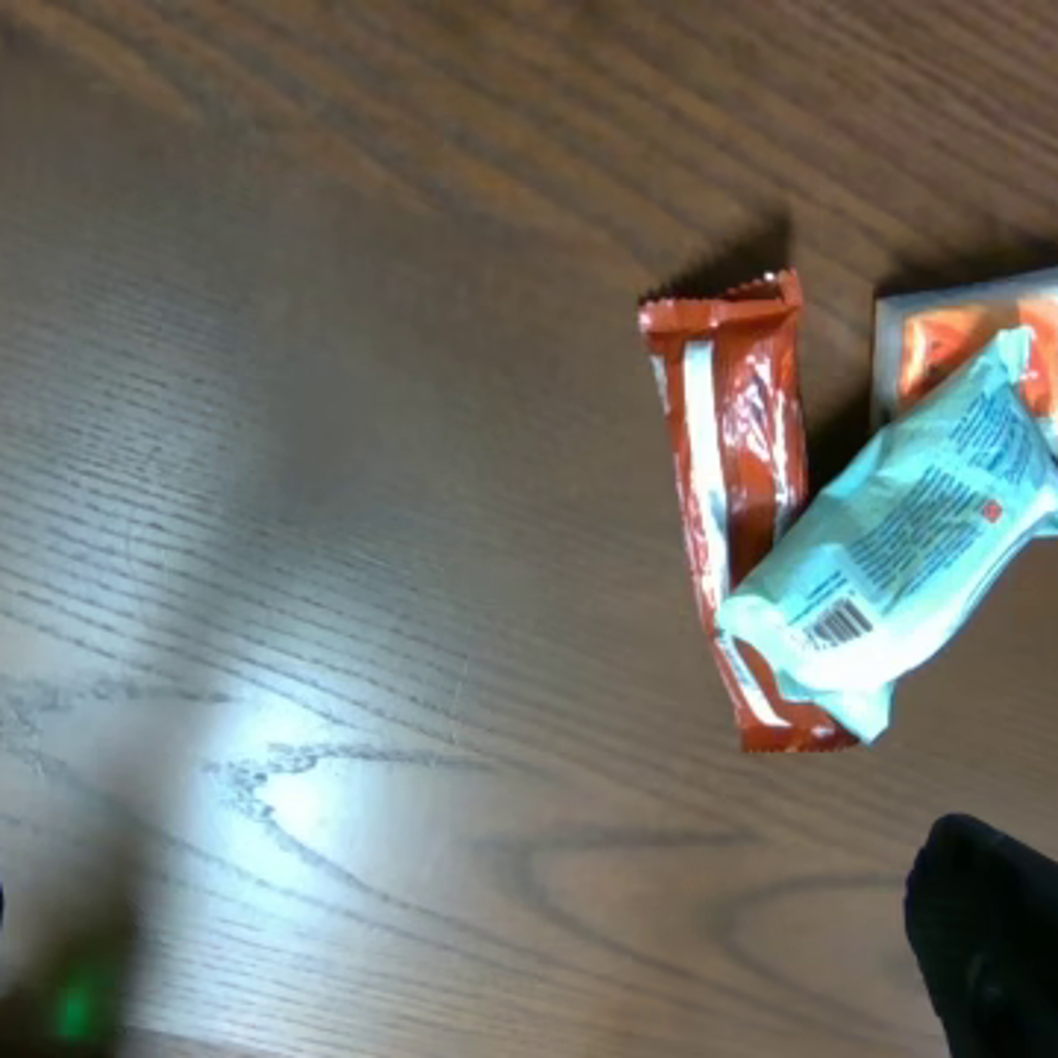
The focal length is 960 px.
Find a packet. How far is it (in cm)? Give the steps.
Position in the image: (865, 589)
Edges: (853, 463), (987, 587)
Apparent span = sqrt((987 - 853)^2 + (587 - 463)^2) = 183 px
Physical span: about 5.5 cm
Depth = focal length * physical span / apparent span = 960 * 5.5 / 183 = 28.9 cm
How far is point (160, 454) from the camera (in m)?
0.316
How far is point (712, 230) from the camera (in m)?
0.306
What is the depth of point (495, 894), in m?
0.392
